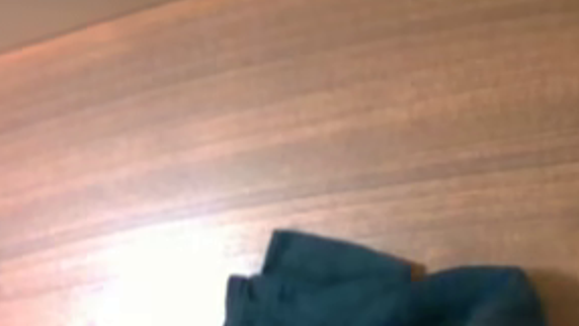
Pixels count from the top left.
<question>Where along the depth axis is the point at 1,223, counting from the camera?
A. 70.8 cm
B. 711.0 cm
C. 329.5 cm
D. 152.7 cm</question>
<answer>A. 70.8 cm</answer>
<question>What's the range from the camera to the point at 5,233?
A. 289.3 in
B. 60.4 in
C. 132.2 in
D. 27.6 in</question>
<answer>D. 27.6 in</answer>
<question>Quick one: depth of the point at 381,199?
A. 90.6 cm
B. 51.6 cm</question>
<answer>B. 51.6 cm</answer>
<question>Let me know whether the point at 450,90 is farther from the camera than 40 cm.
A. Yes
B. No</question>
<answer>A. Yes</answer>
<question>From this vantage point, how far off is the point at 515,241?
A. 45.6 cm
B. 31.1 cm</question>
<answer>A. 45.6 cm</answer>
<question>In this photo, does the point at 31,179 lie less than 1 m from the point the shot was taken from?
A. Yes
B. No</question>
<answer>A. Yes</answer>
